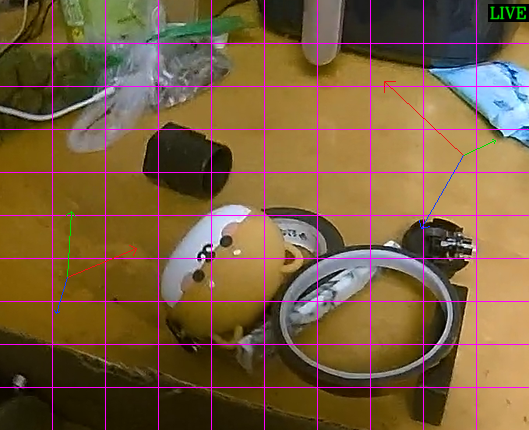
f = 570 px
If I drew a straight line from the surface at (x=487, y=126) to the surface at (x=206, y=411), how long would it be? roughly 36.0 centimeters
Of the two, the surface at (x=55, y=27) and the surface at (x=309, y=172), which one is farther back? The surface at (x=55, y=27) is the farther one.
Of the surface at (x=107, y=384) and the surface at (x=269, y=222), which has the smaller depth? Should be the surface at (x=107, y=384).
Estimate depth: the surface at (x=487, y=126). 46.2 centimeters, roughly.
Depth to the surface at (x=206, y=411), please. Approximately 21.0 centimeters.
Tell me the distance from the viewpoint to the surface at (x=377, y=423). Roughly 26.9 centimeters.
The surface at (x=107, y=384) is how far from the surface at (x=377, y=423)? Close to 13.3 centimeters.
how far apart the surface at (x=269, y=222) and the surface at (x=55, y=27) Best guess: 53.2 centimeters.
